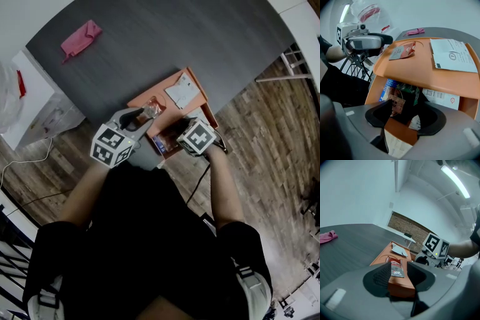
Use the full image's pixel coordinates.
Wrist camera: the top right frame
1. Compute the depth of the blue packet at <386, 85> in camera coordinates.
The distance between the lens and the blue packet at <386, 85> is 5.9 inches.
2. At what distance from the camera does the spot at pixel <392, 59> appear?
Seen from the camera, the spot at pixel <392, 59> lies at a depth of 4.3 inches.
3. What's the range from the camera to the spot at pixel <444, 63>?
Relative to the camera, the spot at pixel <444, 63> sits at a depth of 1.9 inches.
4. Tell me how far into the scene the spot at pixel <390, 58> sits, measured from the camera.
Relative to the camera, the spot at pixel <390, 58> sits at a depth of 4.4 inches.
